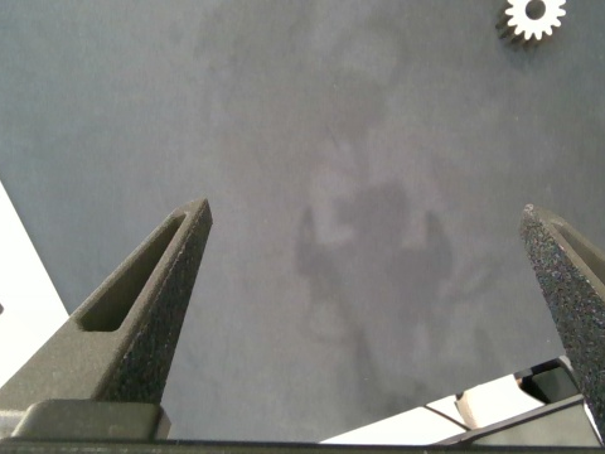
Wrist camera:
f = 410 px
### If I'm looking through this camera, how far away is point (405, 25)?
321 mm

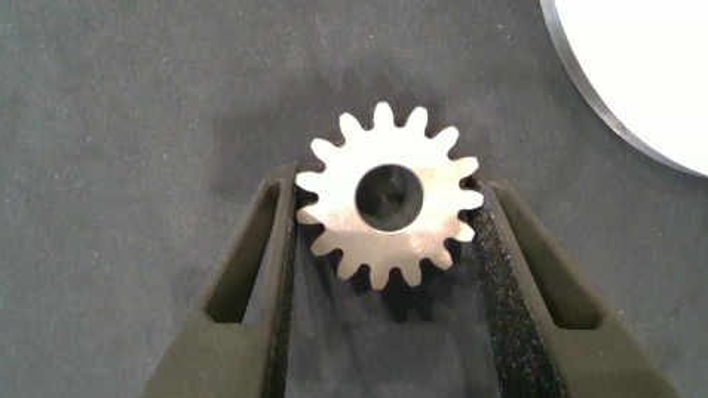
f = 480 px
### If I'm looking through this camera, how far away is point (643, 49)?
126 mm

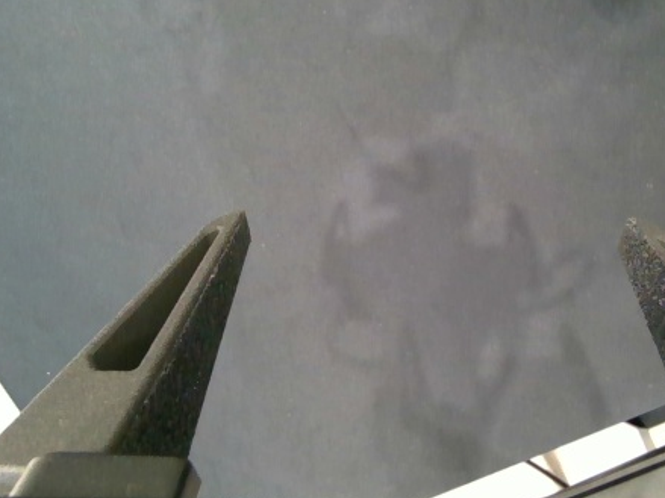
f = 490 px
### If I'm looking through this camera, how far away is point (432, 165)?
288 mm

